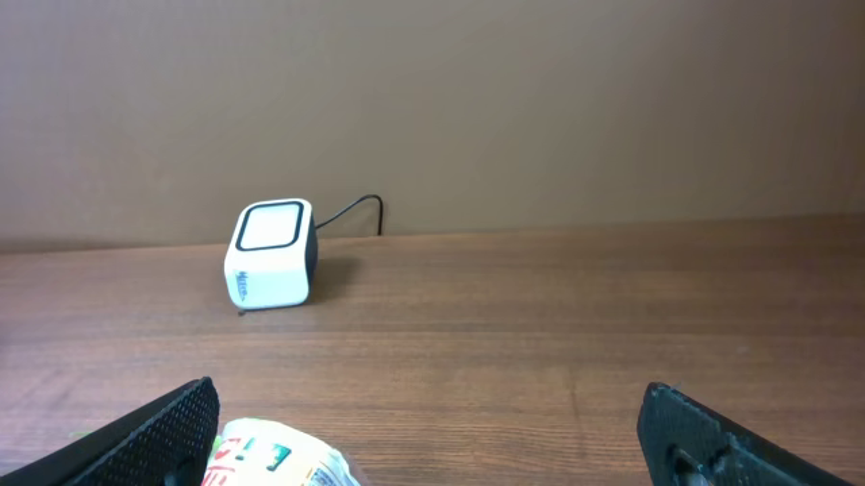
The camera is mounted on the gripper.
how far forward along the gripper's axis is the white barcode scanner relative to the finger tips
Give it in cm. Tell me briefly. Estimated 34.9 cm.
In the left-right direction, how far is the white barcode scanner from the fingers in cm? Tell me briefly. From here, 17.1 cm left.
